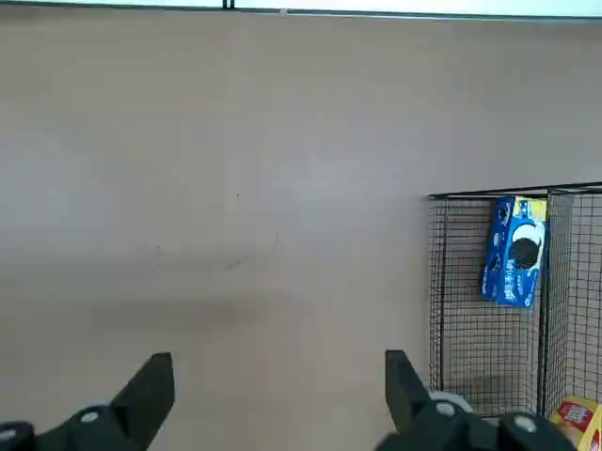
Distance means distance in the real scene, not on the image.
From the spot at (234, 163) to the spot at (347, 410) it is 46.5 cm.
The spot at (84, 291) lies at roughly 59.1 cm from the camera.
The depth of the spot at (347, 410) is 62.9 cm.
